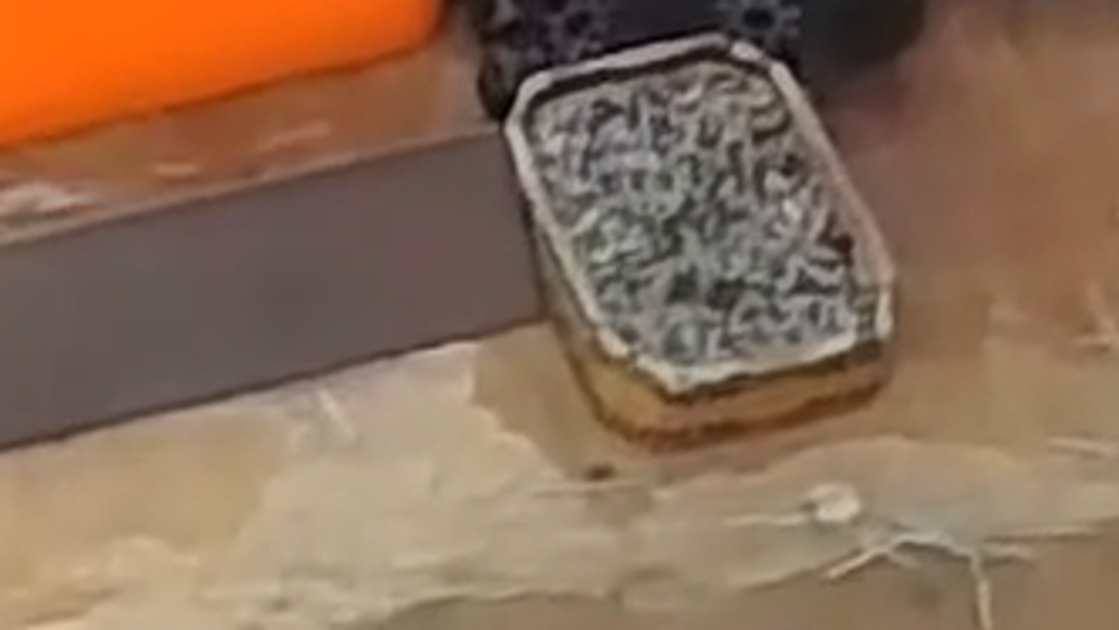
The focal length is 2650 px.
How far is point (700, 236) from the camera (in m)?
0.510
